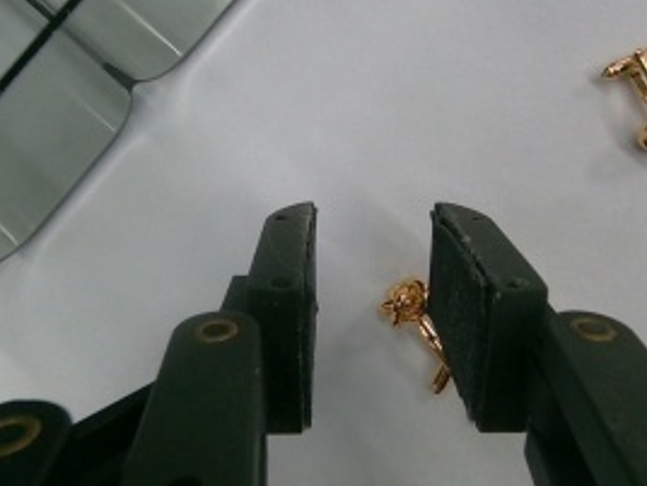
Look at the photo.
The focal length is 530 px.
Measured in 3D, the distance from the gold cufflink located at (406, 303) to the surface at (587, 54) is 3.0 in.
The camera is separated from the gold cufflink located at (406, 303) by 4.9 in.
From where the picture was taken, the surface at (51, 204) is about 5.3 in away.
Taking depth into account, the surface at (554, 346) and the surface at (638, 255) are 2.9 in apart.
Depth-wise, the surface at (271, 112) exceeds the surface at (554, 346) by 2.6 in.
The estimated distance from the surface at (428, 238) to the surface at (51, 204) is 3.8 in.
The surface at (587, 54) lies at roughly 5.0 in from the camera.
